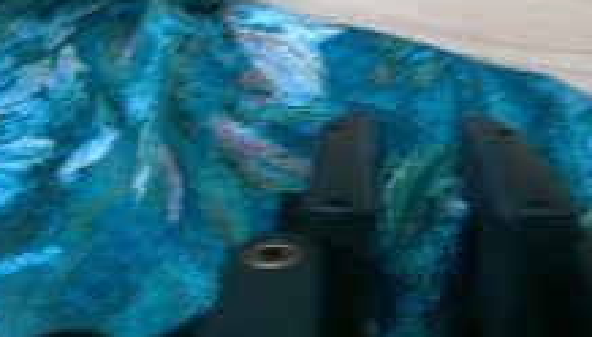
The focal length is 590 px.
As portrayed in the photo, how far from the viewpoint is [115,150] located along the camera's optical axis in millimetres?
131

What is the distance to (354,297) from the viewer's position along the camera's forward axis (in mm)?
77

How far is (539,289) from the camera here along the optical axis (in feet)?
0.235

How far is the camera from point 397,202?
3.73 inches

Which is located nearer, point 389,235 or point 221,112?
point 389,235

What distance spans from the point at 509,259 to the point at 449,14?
0.103 m

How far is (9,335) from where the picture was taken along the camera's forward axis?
103 mm

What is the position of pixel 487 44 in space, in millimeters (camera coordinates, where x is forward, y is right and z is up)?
(150, 51, 33)

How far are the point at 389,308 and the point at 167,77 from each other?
0.083 meters

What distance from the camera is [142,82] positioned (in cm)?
14.4

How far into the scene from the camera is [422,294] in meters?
0.086

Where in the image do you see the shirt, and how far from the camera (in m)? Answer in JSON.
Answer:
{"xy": [33, 134], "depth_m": 0.137}

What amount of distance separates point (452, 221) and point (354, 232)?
0.022m

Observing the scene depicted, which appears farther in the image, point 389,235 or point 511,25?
point 511,25

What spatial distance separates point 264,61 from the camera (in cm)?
14.9

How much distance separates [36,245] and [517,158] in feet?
0.283

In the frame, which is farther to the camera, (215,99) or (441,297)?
(215,99)

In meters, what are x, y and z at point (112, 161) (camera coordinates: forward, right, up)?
(0.129, -0.038, 0.002)
